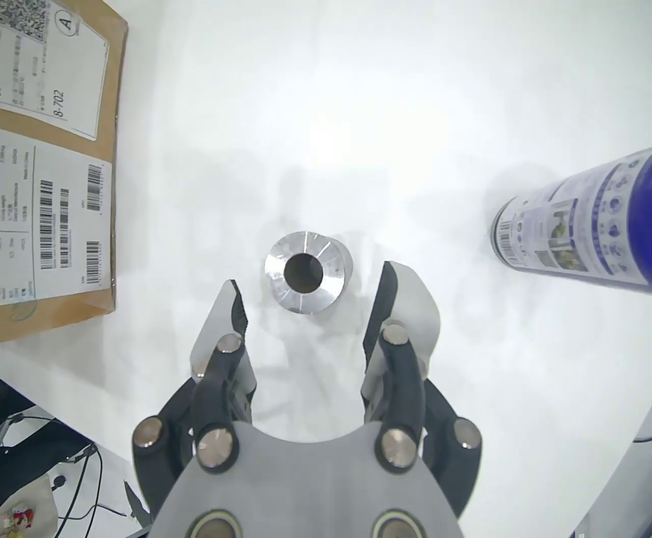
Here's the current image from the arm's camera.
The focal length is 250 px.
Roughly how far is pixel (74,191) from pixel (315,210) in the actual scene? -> 0.169 metres
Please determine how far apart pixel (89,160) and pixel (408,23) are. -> 0.232 metres
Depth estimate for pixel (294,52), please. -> 0.148 metres
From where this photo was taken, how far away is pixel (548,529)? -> 0.151 metres
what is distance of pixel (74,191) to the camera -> 0.161 metres
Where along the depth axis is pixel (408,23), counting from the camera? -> 0.132 metres
